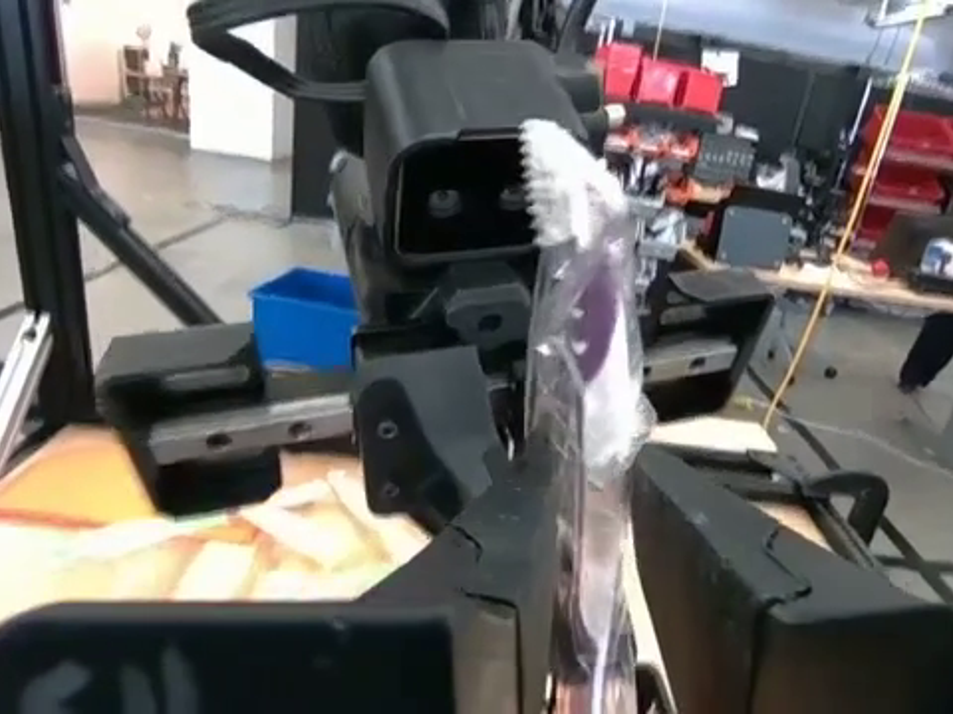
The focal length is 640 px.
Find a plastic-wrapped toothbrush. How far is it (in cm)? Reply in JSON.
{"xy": [588, 407], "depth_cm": 10.8}
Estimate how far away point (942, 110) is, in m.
4.142
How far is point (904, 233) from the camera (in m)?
2.509
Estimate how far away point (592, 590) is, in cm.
11.3
